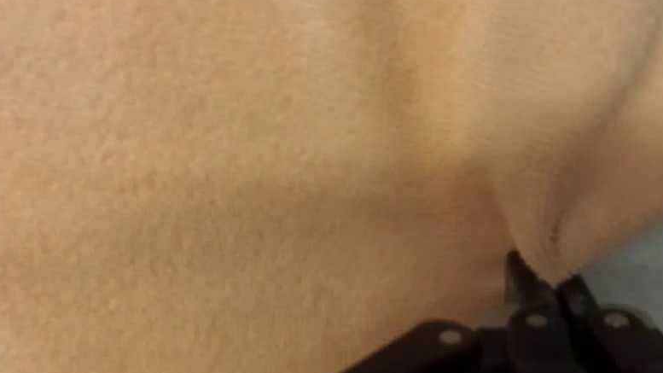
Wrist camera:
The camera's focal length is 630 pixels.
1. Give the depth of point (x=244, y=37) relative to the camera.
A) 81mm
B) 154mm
B) 154mm
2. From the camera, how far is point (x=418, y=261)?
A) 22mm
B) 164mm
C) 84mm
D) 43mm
B) 164mm
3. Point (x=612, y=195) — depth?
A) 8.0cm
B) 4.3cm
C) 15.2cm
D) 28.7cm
C) 15.2cm
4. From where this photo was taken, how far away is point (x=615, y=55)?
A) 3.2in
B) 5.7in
B) 5.7in
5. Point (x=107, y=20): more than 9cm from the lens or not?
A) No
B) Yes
B) Yes
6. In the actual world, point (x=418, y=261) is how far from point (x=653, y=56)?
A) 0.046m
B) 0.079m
B) 0.079m
